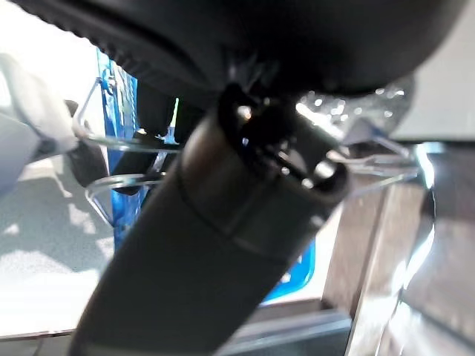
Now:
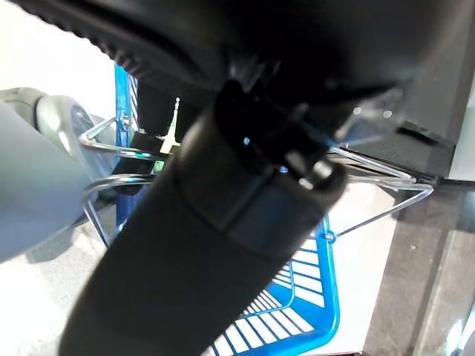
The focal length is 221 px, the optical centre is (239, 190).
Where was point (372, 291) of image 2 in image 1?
[328, 243]
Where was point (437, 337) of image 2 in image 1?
[382, 276]
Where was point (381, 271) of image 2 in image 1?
[334, 225]
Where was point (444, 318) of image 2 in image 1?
[387, 260]
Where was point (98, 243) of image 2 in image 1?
hidden
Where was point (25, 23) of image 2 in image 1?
out of view
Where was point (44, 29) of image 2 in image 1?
out of view
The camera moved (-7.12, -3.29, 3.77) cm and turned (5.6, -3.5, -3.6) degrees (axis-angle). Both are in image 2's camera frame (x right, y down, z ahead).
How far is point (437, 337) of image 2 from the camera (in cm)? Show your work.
Same point in image 1: (382, 276)
Lens distortion: too large to triangulate
Depth ≈ 53.5 cm
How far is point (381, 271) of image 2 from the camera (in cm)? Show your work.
Same point in image 1: (334, 225)
Lens distortion: small
With the camera's turn undone = (334, 225) rotated by (-5.6, 3.5, 3.6) degrees = (350, 256)
Parallax in x = 350 - 381 = -31 px
Pixels from centre = 350 - 239 = 111 px
Depth = (focal length * move right - pixels from centre * move ahead) / parallax = (221 * (-7.12) - 111 * 3.77) / (-31) = (-1573.52 - 418.47) / (-31) = -1991.99 / (-31) = 64.3 cm
